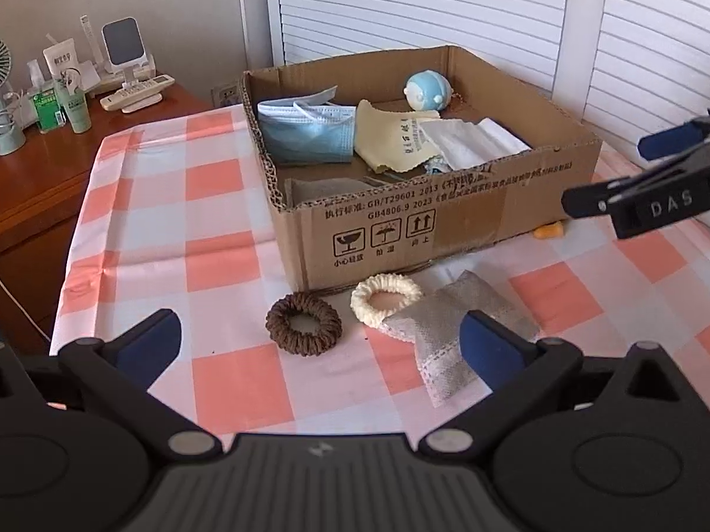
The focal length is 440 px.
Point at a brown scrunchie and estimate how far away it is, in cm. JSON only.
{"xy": [294, 342], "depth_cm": 25.1}
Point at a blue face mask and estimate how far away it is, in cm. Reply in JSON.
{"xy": [303, 129], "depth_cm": 36.4}
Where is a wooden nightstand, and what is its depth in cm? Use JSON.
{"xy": [23, 198], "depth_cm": 51.0}
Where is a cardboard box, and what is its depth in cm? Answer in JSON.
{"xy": [336, 241], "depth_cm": 26.4}
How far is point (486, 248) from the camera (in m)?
0.315
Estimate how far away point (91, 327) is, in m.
0.271
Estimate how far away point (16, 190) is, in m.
0.529
